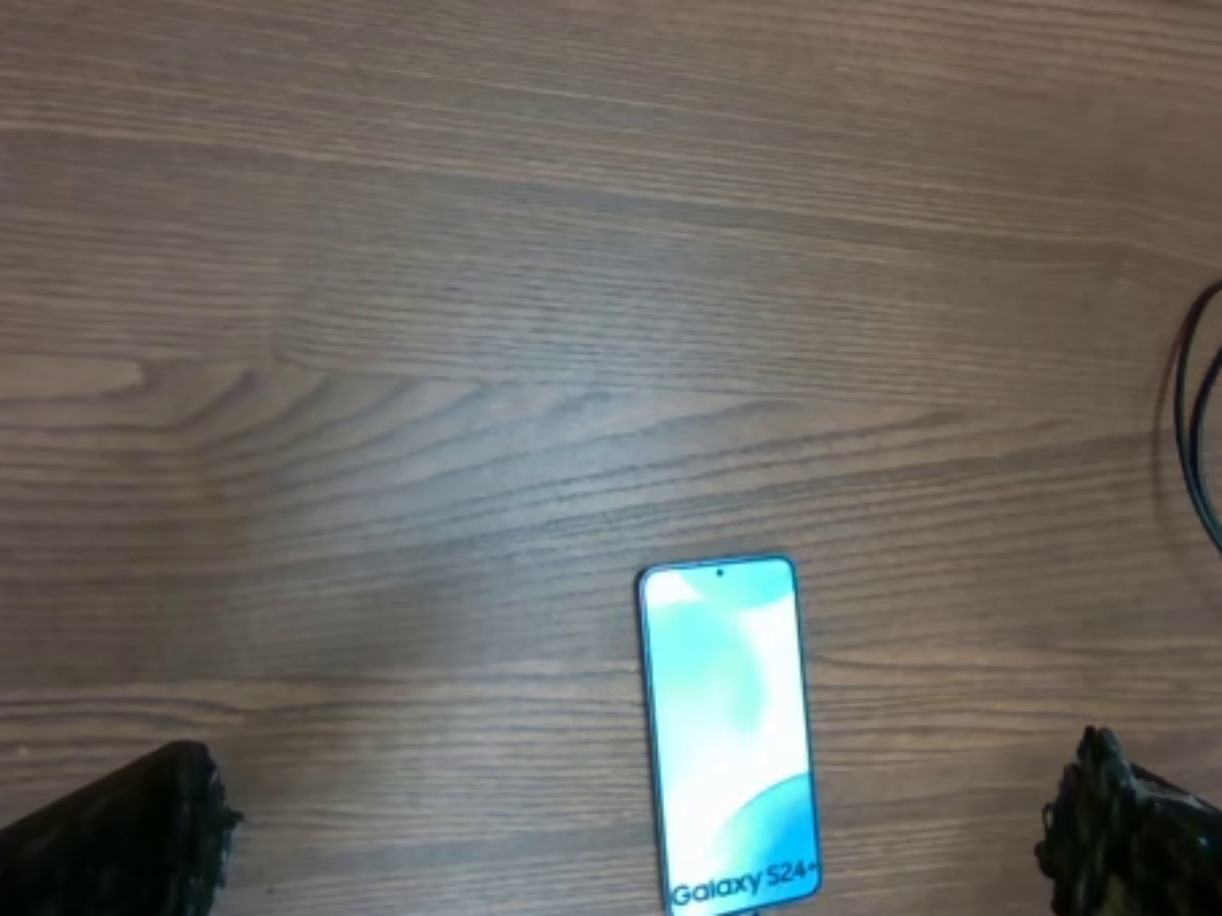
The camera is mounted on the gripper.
Give the depth of the phone relative to the camera.
[A] 0.40 m
[B] 0.74 m
[C] 0.21 m
[D] 0.11 m
A
Jaw opening for the phone?
[A] 0.07 m
[B] 0.01 m
[C] 0.04 m
[D] 0.02 m
A
Quick question, how long is the phone?
[A] 0.16 m
[B] 0.66 m
[C] 0.32 m
A
